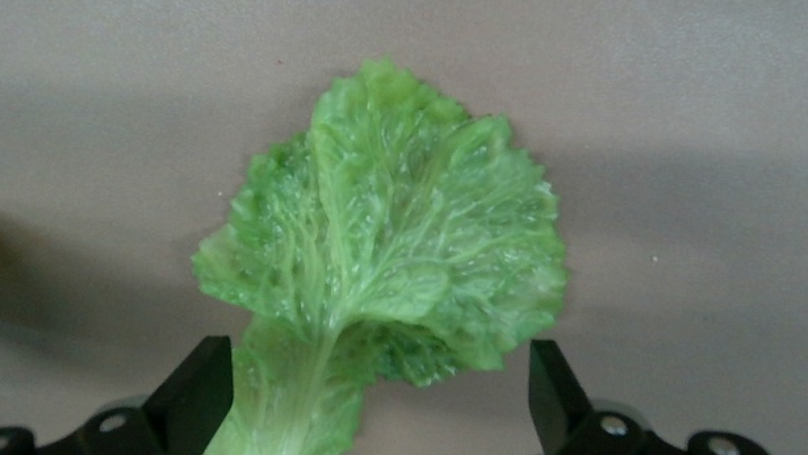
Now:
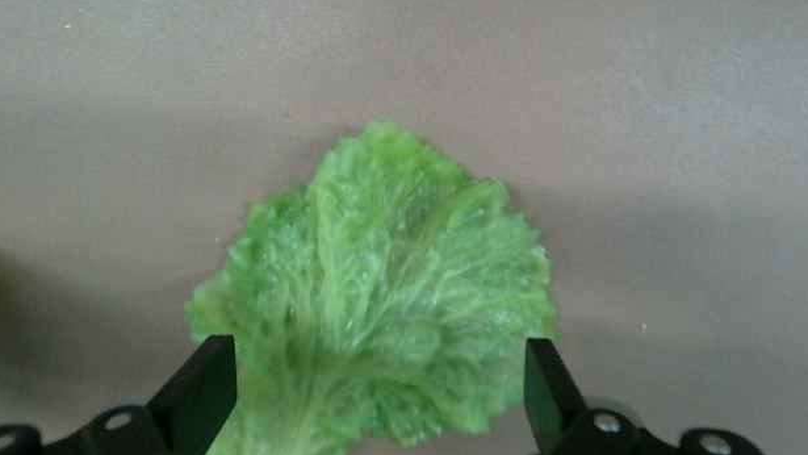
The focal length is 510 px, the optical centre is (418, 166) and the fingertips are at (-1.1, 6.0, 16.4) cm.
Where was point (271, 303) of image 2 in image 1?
[278, 253]
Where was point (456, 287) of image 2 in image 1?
[462, 227]
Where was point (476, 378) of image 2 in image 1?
[486, 316]
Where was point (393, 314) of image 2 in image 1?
[399, 256]
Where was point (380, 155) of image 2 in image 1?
[376, 96]
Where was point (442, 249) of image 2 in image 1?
[445, 188]
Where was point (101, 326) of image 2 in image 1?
[111, 285]
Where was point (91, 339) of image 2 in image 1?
[102, 298]
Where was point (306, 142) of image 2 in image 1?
[302, 89]
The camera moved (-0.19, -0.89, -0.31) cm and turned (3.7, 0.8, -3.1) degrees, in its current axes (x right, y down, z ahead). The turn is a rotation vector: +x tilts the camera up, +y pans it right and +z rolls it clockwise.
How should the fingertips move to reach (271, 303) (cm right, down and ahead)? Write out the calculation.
Match in image 1: (278, 253)
Lens distortion: small
Without the rotation = (278, 253) rotated by (-3.7, -0.8, 3.1) degrees = (263, 280)
Parallax in y = 280 − 303 = -23 px
Pixels from centre = 280 − 166 = 114 px
Depth = (focal length × move down − pixels from centre × move ahead) / parallax = (510 × (-0.89) − 114 × (-0.31)) / (-23) = (-453.9 − (-35.34)) / (-23) = -418.56 / (-23) = 18.2 cm
Right of the camera = (x − centre x) × depth / focal length = (271 − 418) × 18.2 / 510 = -5.2 cm
Down from the camera = (y − centre y) × depth / focal length = (303 − 166) × 18.2 / 510 = 4.9 cm
Offset = (right, down, depth) − fingertips = (-5.2, 4.9, 18.2) − (-1.1, 6.0, 16.4) = (-4.1, -1.1, 1.8) cm
Between the fingers? no
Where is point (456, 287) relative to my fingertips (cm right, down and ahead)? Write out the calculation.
Match in image 1: (462, 227)
Lens distortion: small
Without the rotation = (462, 227) rotated by (-3.7, -0.8, 3.1) degrees = (451, 263)
Parallax in y = 263 − 287 = -24 px
Pixels from centre = 263 − 166 = 97 px
Depth = (focal length × move down − pixels from centre × move ahead) / parallax = (510 × (-0.89) − 97 × (-0.31)) / (-24) = (-453.9 − (-30.07)) / (-24) = -423.83 / (-24) = 17.7 cm
Right of the camera = (x − centre x) × depth / focal length = (456 − 418) × 17.7 / 510 = 1.3 cm
Down from the camera = (y − centre y) × depth / focal length = (287 − 166) × 17.7 / 510 = 4.2 cm
Offset = (right, down, depth) − fingertips = (1.3, 4.2, 17.7) − (-1.1, 6.0, 16.4) = (2.4, -1.8, 1.3) cm
Between the fingers? maybe
